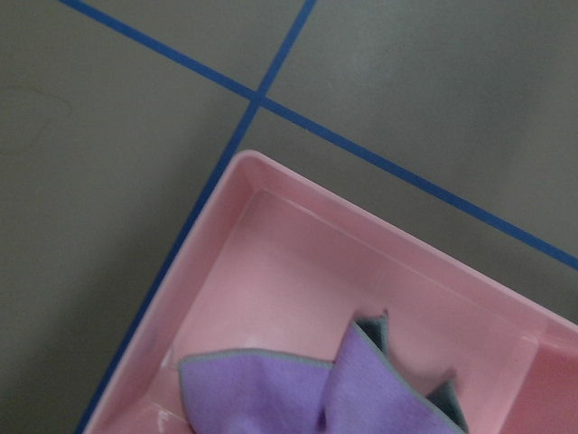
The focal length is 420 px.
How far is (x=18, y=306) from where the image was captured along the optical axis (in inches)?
15.37

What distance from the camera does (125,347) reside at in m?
0.388

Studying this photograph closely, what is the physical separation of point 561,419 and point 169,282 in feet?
1.102

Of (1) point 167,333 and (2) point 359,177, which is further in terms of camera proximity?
(2) point 359,177

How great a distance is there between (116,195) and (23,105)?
0.420ft

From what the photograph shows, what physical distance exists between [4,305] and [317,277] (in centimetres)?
29.5

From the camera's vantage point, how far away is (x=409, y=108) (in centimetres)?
40.8

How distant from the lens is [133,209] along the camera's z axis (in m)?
0.399

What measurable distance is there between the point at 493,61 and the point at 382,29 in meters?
0.114

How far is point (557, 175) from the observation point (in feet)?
1.325

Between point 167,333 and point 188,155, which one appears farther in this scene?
point 188,155

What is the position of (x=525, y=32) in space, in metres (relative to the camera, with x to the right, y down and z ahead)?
(0.235, -0.183, 0.415)

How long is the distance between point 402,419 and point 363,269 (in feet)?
0.421

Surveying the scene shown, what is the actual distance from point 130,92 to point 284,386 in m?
0.313

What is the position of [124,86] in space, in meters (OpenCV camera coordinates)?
(-0.162, -0.126, 0.408)

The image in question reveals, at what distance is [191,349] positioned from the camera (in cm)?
38.3

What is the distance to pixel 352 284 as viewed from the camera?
1.285 ft

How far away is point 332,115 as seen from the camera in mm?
407

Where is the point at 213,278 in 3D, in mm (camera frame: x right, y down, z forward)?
(-71, 58, 388)

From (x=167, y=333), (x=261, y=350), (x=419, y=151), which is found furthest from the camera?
(x=419, y=151)

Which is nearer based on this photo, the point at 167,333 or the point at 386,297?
the point at 167,333

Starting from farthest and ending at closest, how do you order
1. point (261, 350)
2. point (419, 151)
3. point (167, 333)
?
point (419, 151)
point (261, 350)
point (167, 333)

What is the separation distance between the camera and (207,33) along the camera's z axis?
1.354 feet
